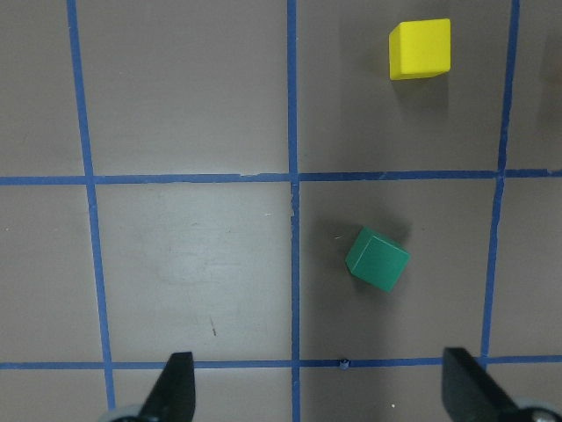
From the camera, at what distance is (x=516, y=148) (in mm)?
470

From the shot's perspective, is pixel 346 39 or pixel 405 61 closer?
pixel 405 61

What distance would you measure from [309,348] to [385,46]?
0.37 metres

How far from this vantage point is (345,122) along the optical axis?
1.524ft

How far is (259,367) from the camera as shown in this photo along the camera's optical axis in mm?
522

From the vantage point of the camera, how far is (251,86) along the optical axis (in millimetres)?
457

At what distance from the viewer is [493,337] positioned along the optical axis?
0.51 meters

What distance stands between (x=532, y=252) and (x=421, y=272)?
0.14 m

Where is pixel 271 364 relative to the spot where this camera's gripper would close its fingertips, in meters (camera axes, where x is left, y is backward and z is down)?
(0.027, -0.360, 0.136)

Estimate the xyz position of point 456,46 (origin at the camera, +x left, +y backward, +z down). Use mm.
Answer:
(-191, -449, -184)

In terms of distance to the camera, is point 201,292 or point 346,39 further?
point 201,292

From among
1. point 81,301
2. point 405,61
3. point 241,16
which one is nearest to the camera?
point 405,61

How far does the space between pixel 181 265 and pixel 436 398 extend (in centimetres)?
37.1

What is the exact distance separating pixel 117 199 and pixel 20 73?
0.567 feet

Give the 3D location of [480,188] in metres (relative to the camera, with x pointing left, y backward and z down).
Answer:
(-0.232, -0.479, -0.028)

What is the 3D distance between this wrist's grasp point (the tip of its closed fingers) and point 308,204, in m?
0.33

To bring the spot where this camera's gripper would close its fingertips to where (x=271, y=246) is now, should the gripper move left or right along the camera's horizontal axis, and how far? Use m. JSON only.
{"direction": "left", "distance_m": 0.026}

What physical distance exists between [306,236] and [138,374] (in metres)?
0.28

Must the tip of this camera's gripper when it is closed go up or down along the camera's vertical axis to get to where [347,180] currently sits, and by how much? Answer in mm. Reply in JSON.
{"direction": "up", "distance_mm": 95}

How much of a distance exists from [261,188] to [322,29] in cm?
18.8

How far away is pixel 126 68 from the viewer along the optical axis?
453 mm

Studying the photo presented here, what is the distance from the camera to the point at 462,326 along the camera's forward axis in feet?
1.68

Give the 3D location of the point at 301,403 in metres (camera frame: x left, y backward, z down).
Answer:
(-0.024, -0.531, 0.250)

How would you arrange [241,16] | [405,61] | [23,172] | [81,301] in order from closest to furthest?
[405,61] → [241,16] → [23,172] → [81,301]

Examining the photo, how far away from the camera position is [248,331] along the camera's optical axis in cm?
51.2

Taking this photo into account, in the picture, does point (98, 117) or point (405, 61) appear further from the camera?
point (98, 117)

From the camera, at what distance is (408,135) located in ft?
1.53
